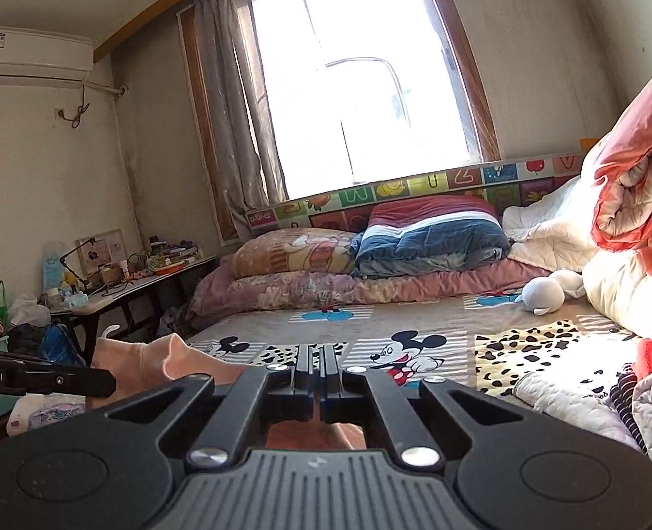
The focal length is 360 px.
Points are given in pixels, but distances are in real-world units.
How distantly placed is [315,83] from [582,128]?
1.339 meters

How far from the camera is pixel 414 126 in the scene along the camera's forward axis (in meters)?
1.604

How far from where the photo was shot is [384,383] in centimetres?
8.9

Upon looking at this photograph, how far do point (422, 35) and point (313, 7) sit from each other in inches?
23.95

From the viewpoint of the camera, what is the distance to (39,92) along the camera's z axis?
151.6cm

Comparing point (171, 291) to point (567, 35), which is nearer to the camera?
point (567, 35)

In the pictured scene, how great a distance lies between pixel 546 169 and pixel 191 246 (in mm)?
1968

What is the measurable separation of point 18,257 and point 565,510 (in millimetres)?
2174

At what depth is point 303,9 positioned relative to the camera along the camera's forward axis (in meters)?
1.583

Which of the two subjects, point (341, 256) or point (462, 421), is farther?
point (341, 256)

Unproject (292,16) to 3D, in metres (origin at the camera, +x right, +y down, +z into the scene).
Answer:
(-0.170, -1.347, 1.608)

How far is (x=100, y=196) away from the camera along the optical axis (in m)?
2.014

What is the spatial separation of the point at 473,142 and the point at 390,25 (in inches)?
28.31

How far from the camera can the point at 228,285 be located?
1.563m

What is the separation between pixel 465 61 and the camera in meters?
1.392

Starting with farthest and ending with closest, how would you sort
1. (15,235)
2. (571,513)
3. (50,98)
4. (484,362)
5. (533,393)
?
(50,98) > (15,235) > (484,362) > (533,393) > (571,513)

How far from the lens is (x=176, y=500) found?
0.042 m

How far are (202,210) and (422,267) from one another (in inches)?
56.23

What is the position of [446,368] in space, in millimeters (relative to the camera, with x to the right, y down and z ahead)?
(256, 217, 713)

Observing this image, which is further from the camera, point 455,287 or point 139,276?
point 139,276

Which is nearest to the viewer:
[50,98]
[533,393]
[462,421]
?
[462,421]

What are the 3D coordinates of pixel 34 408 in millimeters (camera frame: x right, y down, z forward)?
(-576, 285, 495)

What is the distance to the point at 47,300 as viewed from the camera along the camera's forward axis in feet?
4.572
